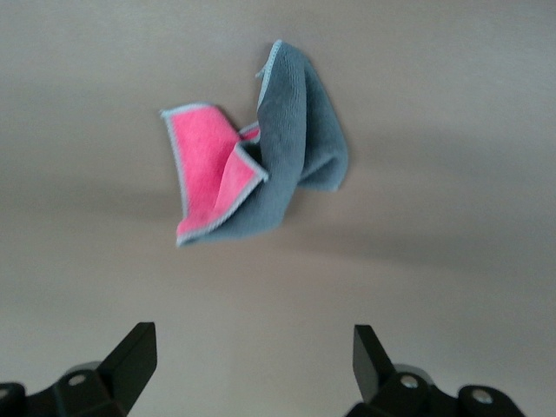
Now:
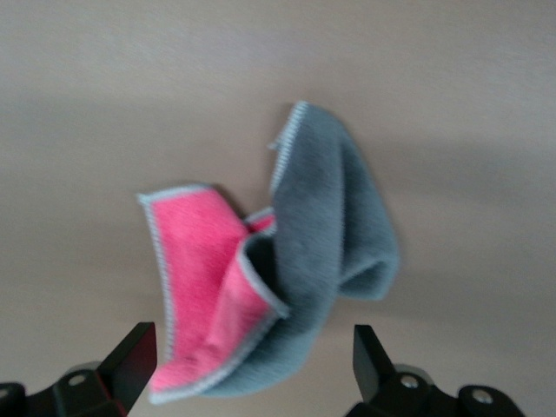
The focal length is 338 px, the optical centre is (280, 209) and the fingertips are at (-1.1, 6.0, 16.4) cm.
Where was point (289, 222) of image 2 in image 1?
[270, 122]
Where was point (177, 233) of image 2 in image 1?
[190, 138]
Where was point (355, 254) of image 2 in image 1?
[316, 151]
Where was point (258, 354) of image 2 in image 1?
[248, 207]
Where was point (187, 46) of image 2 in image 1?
out of view
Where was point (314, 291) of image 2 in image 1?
[286, 167]
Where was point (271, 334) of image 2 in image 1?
[257, 194]
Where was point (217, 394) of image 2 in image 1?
[221, 235]
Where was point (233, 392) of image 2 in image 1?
[232, 234]
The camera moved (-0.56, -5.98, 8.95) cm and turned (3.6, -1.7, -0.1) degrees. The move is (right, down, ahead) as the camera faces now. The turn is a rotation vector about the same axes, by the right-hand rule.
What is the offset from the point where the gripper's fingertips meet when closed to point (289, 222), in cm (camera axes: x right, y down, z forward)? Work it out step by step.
Same point in image 1: (270, 122)
Lens distortion: small
With the camera's turn undone = (270, 122) rotated by (-3.6, 1.7, 0.1) degrees = (280, 144)
Disparity in y = 144 − 222 = -78 px
Pixels from centre = 144 − 209 = -65 px
Depth = (focal length × move down − pixels from centre × move ahead) / disparity = (338 × (-5.98) − (-65) × 8.95) / (-78) = (-2021.24 − (-581.75)) / (-78) = -1439.49 / (-78) = 18.5 cm
Right of the camera = (x − centre x) × depth / focal length = (289 − 280) × 18.5 / 338 = 0.5 cm
Down from the camera = (y − centre y) × depth / focal length = (222 − 209) × 18.5 / 338 = 0.7 cm
From the fingertips = (right, down, depth) − fingertips = (0.5, 0.7, 18.5) − (-1.1, 6.0, 16.4) = (1.6, -5.3, 2.1) cm
Between the fingers? no
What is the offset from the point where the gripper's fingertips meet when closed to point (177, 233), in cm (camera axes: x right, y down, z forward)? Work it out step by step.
Same point in image 1: (190, 138)
Lens distortion: small
With the camera's turn undone = (190, 138) rotated by (-3.6, 1.7, 0.1) degrees = (202, 160)
Disparity in y = 160 − 233 = -73 px
Pixels from centre = 160 − 209 = -49 px
Depth = (focal length × move down − pixels from centre × move ahead) / disparity = (338 × (-5.98) − (-49) × 8.95) / (-73) = (-2021.24 − (-438.55)) / (-73) = -1582.69 / (-73) = 21.7 cm
Right of the camera = (x − centre x) × depth / focal length = (177 − 280) × 21.7 / 338 = -6.6 cm
Down from the camera = (y − centre y) × depth / focal length = (233 − 209) × 21.7 / 338 = 1.5 cm
From the fingertips = (right, down, depth) − fingertips = (-6.6, 1.5, 21.7) − (-1.1, 6.0, 16.4) = (-5.5, -4.5, 5.3) cm
Between the fingers? no
